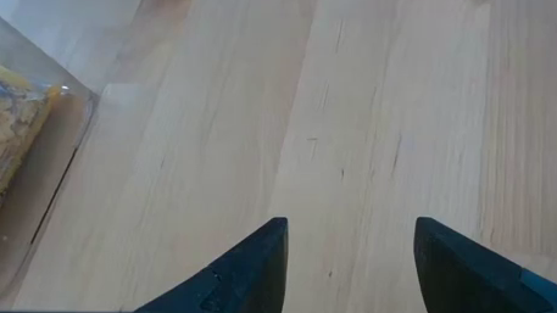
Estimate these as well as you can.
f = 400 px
> Is pixel <460, 277> more remote from the camera than pixel <7, 37>? (Y/N)
N
> How far from the camera would you say pixel <84, 244> is?
23.0cm
> How far into the scene is pixel <176, 246>, counting from the camera?
20.6cm
> At what distance from the camera does pixel <463, 155> appear?
16.8cm
> Given pixel <553, 256> and pixel <104, 208>, return the one closer to the camera.
pixel <553, 256>
